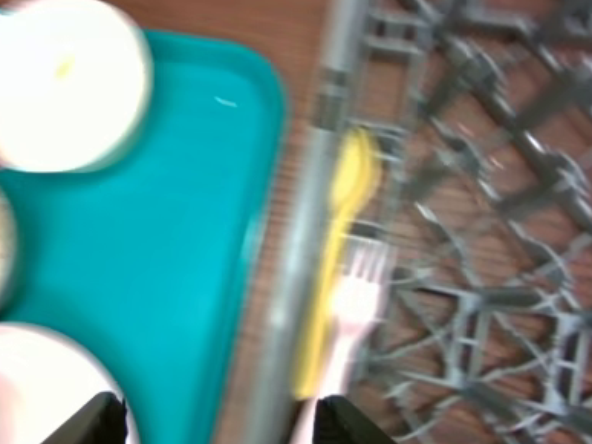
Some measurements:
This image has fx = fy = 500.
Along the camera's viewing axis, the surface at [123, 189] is 0.33 metres out.
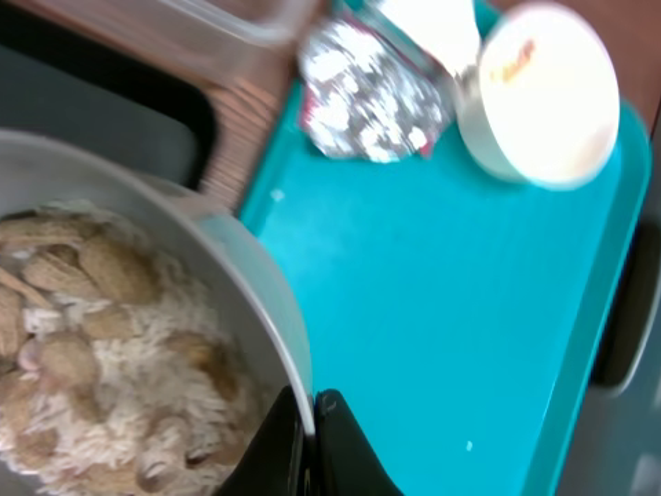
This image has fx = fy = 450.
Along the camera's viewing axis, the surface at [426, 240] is 0.32 metres out.
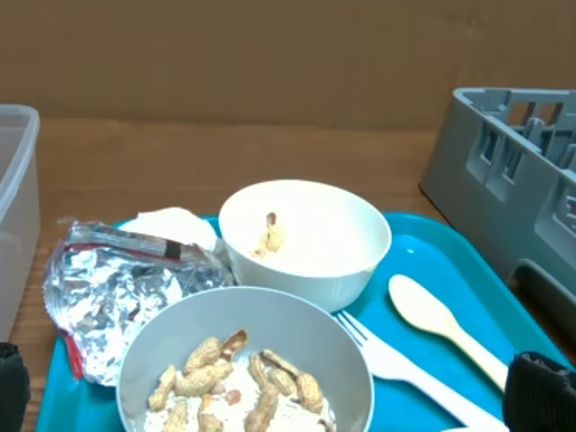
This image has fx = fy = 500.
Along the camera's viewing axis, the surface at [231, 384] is 0.28 metres out.
